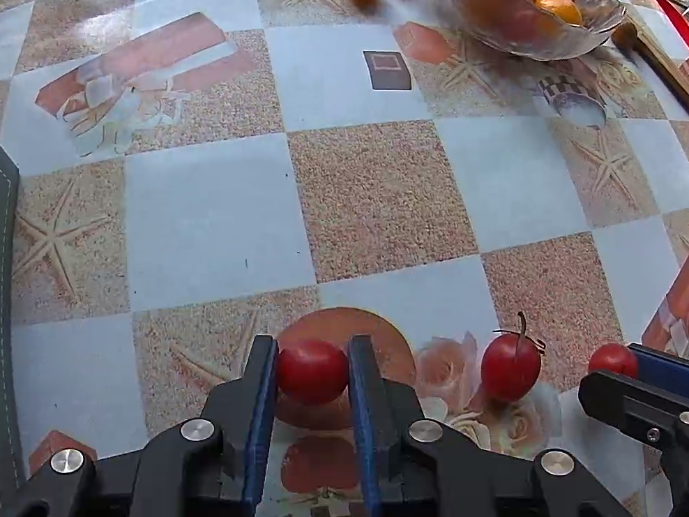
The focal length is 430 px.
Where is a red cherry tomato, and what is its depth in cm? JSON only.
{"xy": [310, 366], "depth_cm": 10.9}
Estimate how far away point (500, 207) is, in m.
0.170
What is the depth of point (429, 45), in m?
0.201
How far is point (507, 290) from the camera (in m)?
0.157
